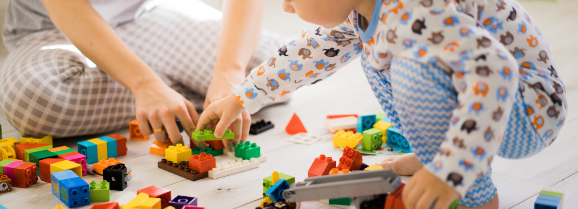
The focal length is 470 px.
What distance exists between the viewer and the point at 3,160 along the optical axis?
98 cm

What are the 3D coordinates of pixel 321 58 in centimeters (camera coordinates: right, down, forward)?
(6, -9, 93)

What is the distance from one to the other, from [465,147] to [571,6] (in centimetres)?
378

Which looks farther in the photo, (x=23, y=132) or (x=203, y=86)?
(x=203, y=86)

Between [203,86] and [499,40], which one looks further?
[203,86]

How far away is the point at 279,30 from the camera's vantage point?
2.80 meters

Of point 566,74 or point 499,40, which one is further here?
point 566,74

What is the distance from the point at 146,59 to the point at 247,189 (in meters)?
0.77

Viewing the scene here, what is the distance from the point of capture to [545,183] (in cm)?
90

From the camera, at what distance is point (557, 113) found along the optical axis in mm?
730

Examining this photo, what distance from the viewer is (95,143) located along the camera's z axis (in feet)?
3.51

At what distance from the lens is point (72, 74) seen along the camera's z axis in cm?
127

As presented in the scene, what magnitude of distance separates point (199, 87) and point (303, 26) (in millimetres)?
1516

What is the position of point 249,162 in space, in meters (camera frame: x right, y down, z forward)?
(-0.09, 0.13, 1.03)

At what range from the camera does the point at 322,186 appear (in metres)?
0.69

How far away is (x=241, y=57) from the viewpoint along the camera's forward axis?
1.29 metres

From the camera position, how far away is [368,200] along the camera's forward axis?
0.72 meters

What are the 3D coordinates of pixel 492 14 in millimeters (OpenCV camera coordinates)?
(307, -137, 715)

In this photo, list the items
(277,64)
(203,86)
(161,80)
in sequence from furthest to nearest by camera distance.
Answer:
(203,86)
(161,80)
(277,64)

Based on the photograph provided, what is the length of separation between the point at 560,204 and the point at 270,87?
0.55 m

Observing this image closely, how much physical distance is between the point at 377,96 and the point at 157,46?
0.88 meters

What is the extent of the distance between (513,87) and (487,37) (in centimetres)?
7

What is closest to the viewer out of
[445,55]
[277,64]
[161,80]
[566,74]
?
[445,55]
